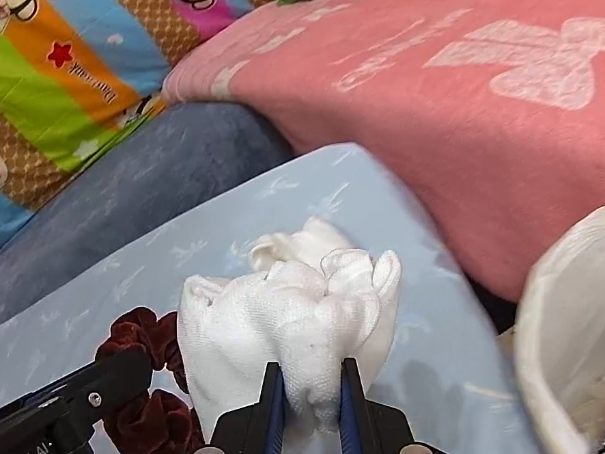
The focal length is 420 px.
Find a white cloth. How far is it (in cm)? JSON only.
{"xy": [289, 314], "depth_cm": 12.0}
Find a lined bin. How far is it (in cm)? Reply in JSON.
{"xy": [569, 293], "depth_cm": 26.1}
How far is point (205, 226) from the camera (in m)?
0.478
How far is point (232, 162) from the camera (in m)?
0.771
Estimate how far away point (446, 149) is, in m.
0.410
